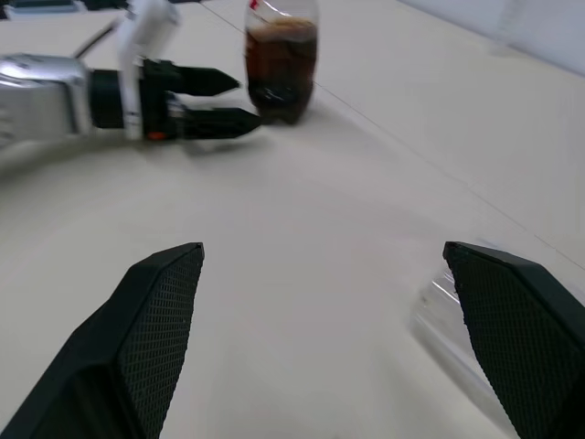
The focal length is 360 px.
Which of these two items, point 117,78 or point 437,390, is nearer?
point 437,390

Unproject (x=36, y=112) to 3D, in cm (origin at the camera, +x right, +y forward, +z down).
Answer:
(-18.6, 26.0, -8.0)

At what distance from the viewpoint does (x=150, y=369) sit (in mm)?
65

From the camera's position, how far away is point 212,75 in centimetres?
36.1

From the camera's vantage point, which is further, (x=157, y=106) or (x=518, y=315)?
(x=157, y=106)

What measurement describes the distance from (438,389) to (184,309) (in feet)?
0.557

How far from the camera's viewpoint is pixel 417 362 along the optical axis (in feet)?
0.674

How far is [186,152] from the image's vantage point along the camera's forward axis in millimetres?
318

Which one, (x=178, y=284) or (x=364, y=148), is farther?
(x=364, y=148)

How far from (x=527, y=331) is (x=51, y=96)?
313 mm

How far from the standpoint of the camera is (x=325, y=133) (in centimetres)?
36.1

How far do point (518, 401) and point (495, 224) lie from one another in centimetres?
25.5

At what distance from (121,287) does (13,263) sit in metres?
0.214

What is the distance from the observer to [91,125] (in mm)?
293

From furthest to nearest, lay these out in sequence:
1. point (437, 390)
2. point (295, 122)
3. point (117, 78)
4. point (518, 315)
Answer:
point (295, 122) → point (117, 78) → point (437, 390) → point (518, 315)

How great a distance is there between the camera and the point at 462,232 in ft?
0.917

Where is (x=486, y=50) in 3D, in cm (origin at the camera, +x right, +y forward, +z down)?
(31.6, 56.0, -27.0)

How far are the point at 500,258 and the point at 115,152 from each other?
0.309 metres

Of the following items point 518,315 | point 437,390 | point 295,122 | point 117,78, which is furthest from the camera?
point 295,122

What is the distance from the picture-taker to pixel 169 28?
0.914ft

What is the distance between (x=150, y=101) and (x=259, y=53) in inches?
3.99

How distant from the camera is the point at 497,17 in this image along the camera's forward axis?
579 millimetres

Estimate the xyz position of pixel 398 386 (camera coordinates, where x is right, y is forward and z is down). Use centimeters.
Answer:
(6.0, 19.5, 9.1)
